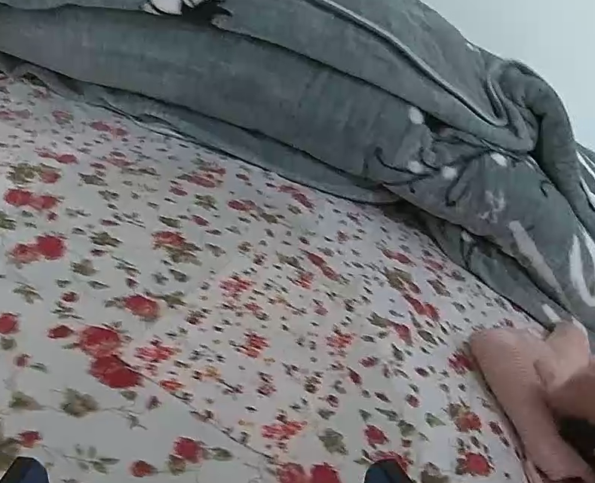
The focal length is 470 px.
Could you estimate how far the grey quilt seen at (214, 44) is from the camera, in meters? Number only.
0.396
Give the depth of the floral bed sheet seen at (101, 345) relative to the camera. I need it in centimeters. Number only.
20.0
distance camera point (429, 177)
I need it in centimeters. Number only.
45.1
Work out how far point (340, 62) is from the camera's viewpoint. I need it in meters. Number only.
0.408
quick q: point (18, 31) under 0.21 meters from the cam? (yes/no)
no
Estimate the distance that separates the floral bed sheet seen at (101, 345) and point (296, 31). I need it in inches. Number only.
12.6
